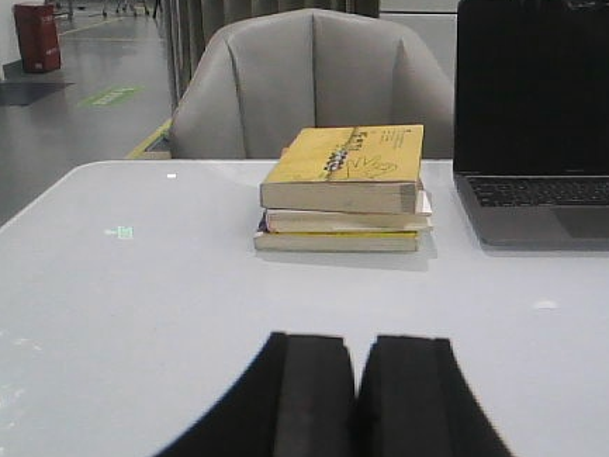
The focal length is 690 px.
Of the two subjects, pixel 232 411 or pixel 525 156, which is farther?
pixel 525 156

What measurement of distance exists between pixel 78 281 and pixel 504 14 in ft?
1.77

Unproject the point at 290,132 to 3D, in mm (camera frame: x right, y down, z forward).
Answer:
(-24, -166, 1199)

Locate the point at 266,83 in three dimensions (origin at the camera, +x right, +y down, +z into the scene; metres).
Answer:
(-0.064, -0.245, 1.177)

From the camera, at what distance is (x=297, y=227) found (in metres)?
0.65

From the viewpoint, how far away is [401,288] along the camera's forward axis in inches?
22.58

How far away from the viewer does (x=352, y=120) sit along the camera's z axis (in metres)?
1.19

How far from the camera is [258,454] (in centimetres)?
8.3

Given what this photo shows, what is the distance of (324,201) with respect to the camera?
0.64 metres

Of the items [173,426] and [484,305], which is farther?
[484,305]

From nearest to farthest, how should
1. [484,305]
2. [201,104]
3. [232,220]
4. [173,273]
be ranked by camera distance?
1. [484,305]
2. [173,273]
3. [232,220]
4. [201,104]

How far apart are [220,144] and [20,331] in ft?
2.08

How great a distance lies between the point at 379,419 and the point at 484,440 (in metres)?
0.01

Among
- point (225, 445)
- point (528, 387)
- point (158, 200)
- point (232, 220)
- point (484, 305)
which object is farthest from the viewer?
point (158, 200)

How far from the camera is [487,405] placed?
422 millimetres

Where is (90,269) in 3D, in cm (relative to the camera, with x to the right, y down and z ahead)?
(-18.9, 3.6, 63.5)

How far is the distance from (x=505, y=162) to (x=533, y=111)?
6.8cm

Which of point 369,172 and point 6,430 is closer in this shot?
point 6,430

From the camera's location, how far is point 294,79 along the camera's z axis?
3.932ft

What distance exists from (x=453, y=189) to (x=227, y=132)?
46.6 cm

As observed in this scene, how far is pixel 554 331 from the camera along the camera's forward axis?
1.643ft

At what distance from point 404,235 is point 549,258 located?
5.28 inches

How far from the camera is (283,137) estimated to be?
3.919 ft
